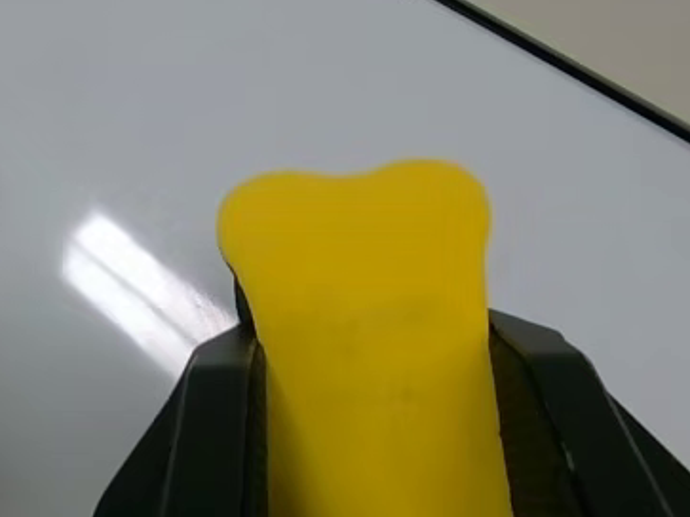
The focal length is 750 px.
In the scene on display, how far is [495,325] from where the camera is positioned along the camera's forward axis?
97 millimetres

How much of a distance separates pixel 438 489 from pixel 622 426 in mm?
23

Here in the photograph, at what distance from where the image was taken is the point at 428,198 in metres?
0.10

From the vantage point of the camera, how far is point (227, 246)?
0.328 ft

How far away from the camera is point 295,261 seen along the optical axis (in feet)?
0.33

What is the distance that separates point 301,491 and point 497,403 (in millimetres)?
25

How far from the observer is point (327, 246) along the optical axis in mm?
101

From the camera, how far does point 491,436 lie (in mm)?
88

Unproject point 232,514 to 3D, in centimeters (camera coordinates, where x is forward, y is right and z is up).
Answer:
(6.2, -0.9, -2.2)

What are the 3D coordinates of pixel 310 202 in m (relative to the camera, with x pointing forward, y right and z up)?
(0.104, -0.005, 0.008)

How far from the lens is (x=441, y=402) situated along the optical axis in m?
0.09

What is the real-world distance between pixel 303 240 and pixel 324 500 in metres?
0.03

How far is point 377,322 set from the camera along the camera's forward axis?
3.73 inches

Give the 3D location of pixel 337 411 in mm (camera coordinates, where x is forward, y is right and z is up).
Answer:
(89, -1, -18)

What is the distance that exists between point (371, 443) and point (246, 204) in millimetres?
37

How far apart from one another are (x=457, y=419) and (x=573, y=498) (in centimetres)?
2.4

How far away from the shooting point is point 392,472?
86 mm
